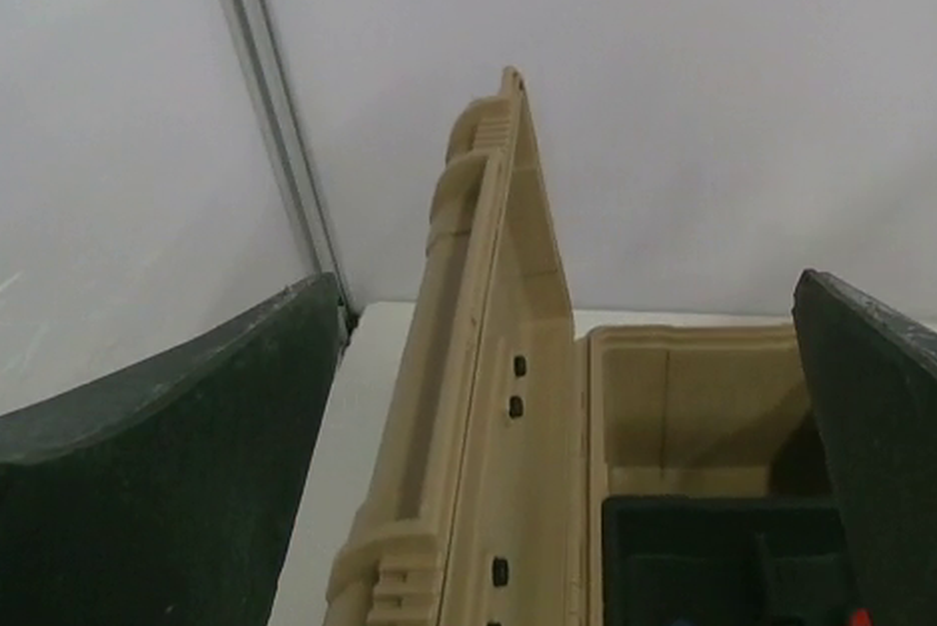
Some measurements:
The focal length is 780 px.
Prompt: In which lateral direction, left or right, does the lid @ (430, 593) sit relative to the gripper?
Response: left

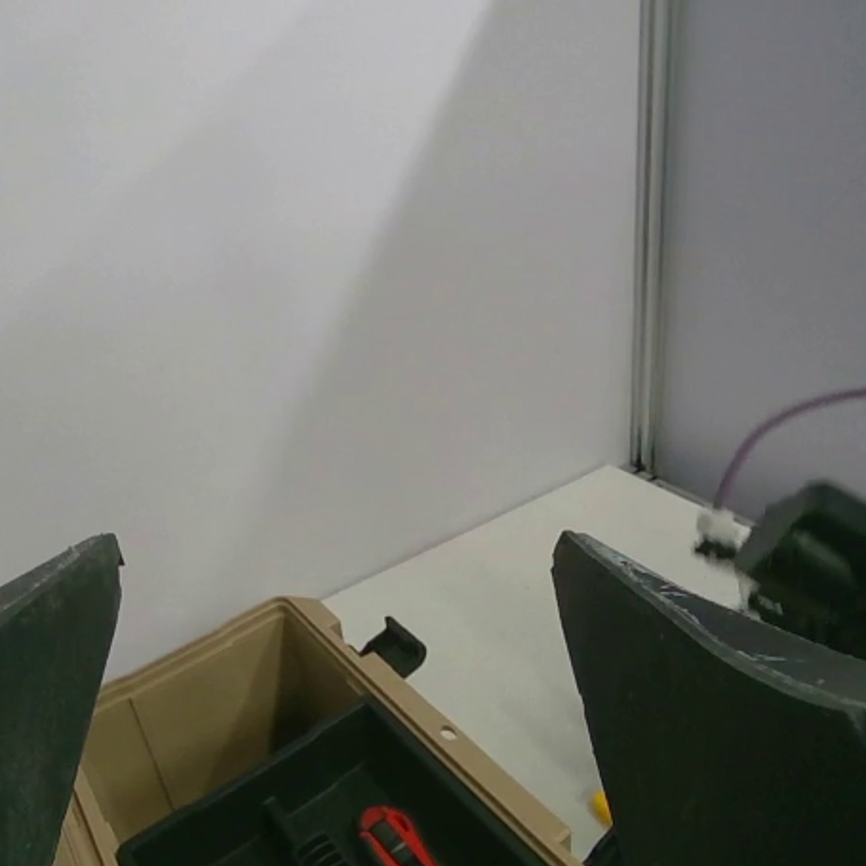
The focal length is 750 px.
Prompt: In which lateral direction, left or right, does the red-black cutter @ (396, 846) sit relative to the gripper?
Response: right

